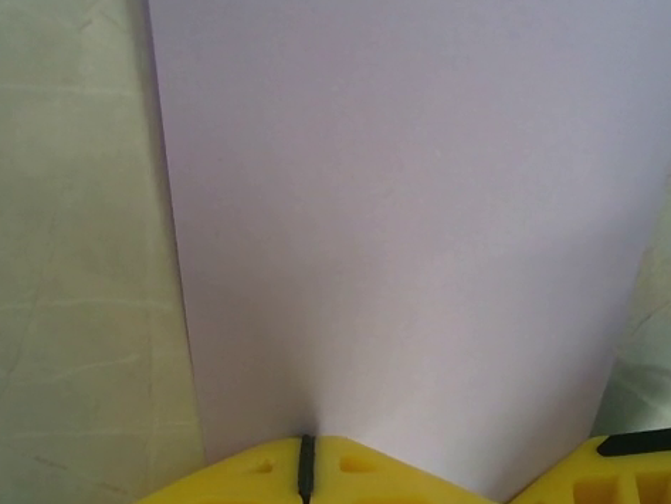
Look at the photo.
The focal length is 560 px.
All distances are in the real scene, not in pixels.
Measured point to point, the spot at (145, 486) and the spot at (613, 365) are 12.0 centimetres apart.
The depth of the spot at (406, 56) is 7.6 centimetres.
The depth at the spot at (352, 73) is 7.1 centimetres.
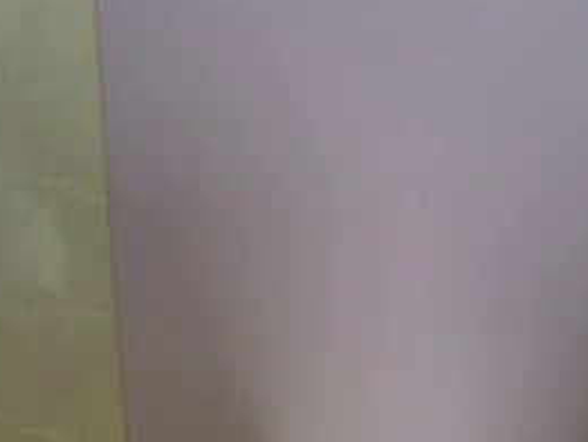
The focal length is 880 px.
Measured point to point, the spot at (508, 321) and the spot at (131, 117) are 5.3 centimetres apart.
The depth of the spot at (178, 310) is 7.3 centimetres.
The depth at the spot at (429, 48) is 7.9 centimetres.
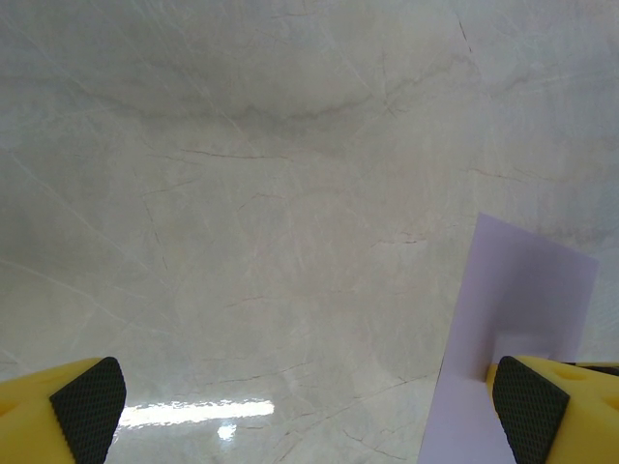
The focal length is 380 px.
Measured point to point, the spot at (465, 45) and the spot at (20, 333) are 23.3 centimetres apart.
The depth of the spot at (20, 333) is 11.2 centimetres.
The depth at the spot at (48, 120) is 10.9 centimetres.
